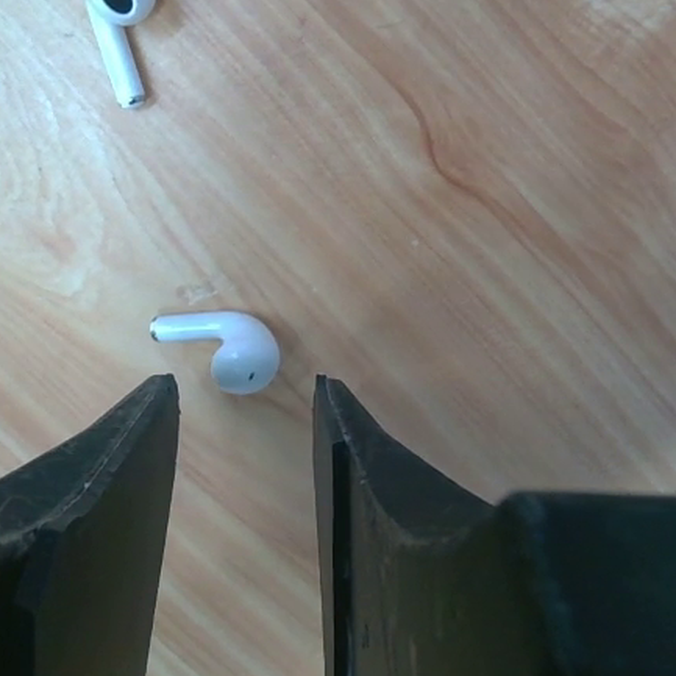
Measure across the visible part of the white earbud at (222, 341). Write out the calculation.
Physical span ≈ 2.6 cm
Edge pixels: (186, 314), (272, 378)
Span in the image = √((272 − 186)² + (378 − 314)²) = 107 px
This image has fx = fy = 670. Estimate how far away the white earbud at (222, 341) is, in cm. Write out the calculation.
Depth = focal length × physical span ÷ span in the image = 670 × 2.6 ÷ 107 = 16.3 cm
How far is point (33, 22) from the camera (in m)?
0.15
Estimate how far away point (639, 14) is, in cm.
12.8
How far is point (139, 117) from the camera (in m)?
0.15
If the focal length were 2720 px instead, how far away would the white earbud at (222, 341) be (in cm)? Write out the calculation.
Depth = focal length × physical span ÷ span in the image = 2720 × 2.6 ÷ 107 = 66.1 cm
